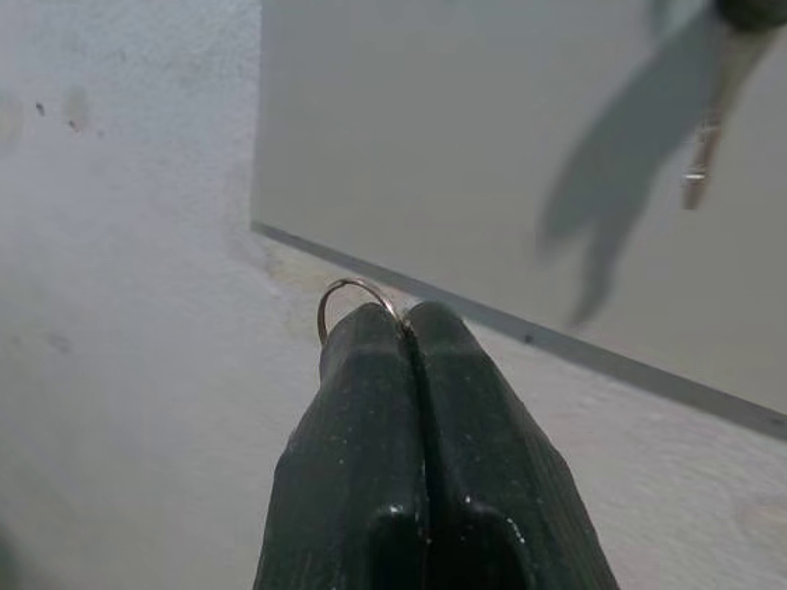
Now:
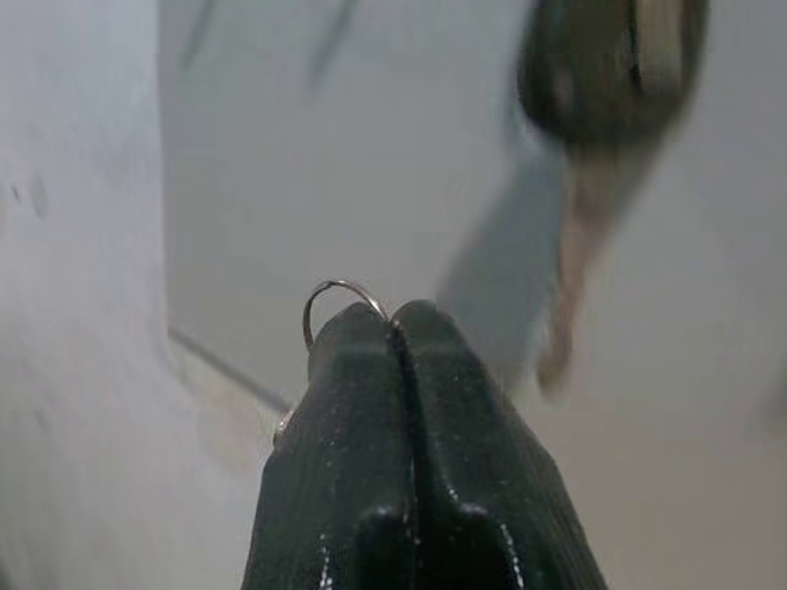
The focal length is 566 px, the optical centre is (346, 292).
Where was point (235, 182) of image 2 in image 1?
[356, 79]
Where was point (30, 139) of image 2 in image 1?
[65, 50]
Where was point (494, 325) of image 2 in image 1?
[620, 176]
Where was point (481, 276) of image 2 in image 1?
[612, 139]
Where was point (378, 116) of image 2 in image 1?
[523, 15]
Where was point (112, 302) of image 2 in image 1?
[176, 209]
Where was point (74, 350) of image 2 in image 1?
[115, 264]
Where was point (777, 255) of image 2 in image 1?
out of view
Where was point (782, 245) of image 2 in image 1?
out of view
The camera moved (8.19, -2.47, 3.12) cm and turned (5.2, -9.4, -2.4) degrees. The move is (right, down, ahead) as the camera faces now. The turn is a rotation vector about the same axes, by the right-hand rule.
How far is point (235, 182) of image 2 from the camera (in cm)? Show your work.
Match in image 1: (356, 79)
Lens distortion: small
Corrected for the turn = (356, 79) rotated by (-5.2, 9.4, 2.4) degrees = (456, 135)
Parallax in x = 456 − 235 = 221 px
Pixels from centre = 456 − 346 = 110 px
Depth = (focal length × move right − pixels from centre × move ahead) / parallax = (566 × 8.19 − 110 × 3.12) / 221 = (4635.54 − 343.2) / 221 = 4292.34 / 221 = 19.4 cm
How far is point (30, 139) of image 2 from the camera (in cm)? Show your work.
Match in image 1: (65, 50)
Lens distortion: small
Corrected for the turn = (65, 50) rotated by (-5.2, 9.4, 2.4) degrees = (188, 113)
Parallax in x = 188 − 30 = 158 px
Pixels from centre = 188 − 346 = -158 px
Depth = (focal length × move right − pixels from centre × move ahead) / parallax = (566 × 8.19 − (-158) × 3.12) / 158 = (4635.54 − (-492.96)) / 158 = 5128.5 / 158 = 32.5 cm
